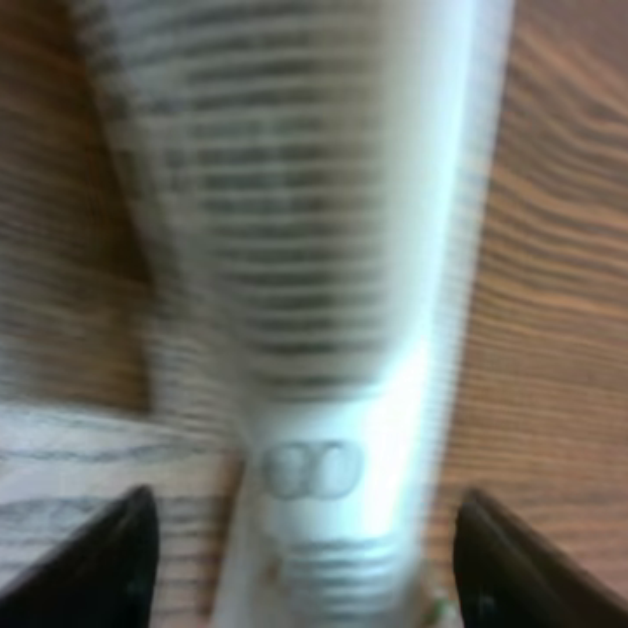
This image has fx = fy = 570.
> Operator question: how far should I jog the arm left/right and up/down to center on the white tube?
0.0 cm to the right and 6.2 cm up, roughly.
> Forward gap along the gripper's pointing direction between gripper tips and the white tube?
About 1.4 cm along the axis.
